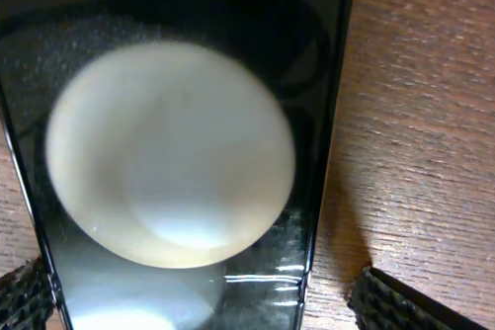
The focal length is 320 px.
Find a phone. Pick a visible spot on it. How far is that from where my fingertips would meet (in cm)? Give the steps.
Where the fingertips would meet: at (206, 282), depth ≈ 9.5 cm
Phone: at (227, 302), depth ≈ 9.4 cm
Ahead = object depth − fingertip depth = 9.4 − 9.5 = -0.1 cm
Right of the fingertips ≈ 0.6 cm
Down from the fingertips ≈ 0.6 cm
Total distance = √(ahead² + right² + down²) = √((-0.1)² + 0.6² + 0.6²) = 0.9 cm
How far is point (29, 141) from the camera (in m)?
0.07
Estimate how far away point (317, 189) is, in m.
0.09
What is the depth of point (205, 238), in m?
0.08
